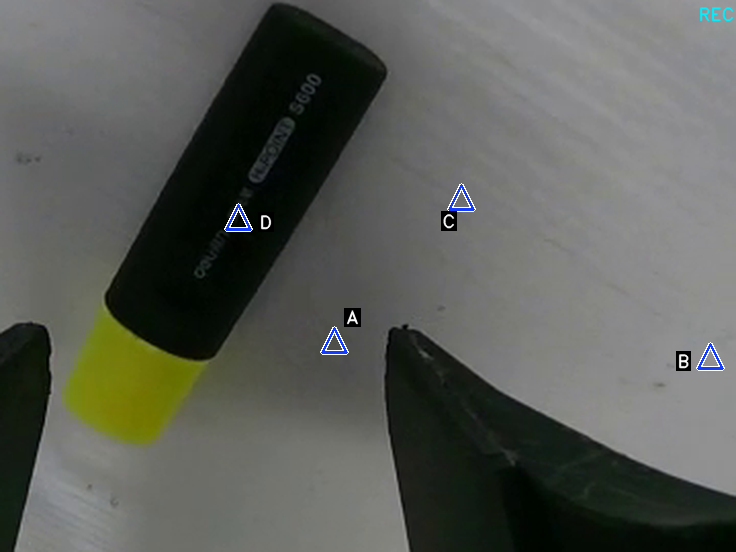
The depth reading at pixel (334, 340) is 18.2 centimeters.
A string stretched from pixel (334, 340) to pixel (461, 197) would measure 4.4 centimeters.
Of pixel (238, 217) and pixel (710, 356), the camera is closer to pixel (238, 217).
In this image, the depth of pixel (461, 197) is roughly 16.1 centimeters.
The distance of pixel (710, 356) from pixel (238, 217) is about 10.2 centimeters.
